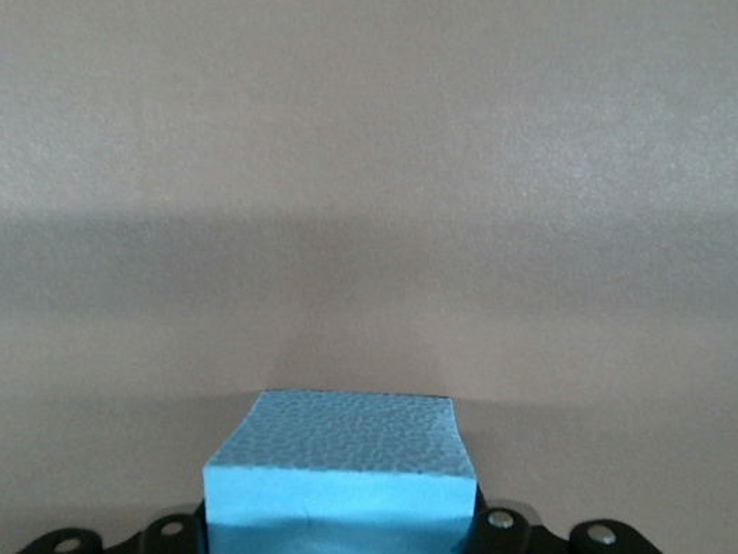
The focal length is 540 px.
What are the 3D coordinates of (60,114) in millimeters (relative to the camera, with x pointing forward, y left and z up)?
(161, 91, 48)

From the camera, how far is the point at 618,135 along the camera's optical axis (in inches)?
6.20

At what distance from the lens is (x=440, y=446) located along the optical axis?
0.415 feet

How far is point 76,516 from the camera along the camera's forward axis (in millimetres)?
175

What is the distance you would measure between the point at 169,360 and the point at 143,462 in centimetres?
3.4

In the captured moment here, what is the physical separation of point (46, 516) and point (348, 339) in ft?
0.37

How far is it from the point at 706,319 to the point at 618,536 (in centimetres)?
9.1

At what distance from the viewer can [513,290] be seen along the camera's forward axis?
0.538 ft

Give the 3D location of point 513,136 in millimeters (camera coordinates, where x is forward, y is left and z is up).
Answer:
(158, -43, 42)

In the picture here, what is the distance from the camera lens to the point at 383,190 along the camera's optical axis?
0.530 ft

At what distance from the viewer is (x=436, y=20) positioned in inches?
6.11

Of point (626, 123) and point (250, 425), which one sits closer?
point (250, 425)

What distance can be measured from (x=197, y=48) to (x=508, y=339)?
12.7 cm

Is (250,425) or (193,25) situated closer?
(250,425)

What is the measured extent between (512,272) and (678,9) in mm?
90

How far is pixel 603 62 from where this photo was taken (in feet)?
0.51

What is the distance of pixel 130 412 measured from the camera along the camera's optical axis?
0.17 meters

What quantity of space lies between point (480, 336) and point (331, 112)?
81 millimetres

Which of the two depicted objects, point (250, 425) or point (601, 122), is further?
point (601, 122)

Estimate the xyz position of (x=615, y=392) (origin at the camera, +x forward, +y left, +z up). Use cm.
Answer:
(16.7, -7.7, -3.6)

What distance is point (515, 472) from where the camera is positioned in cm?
17.1
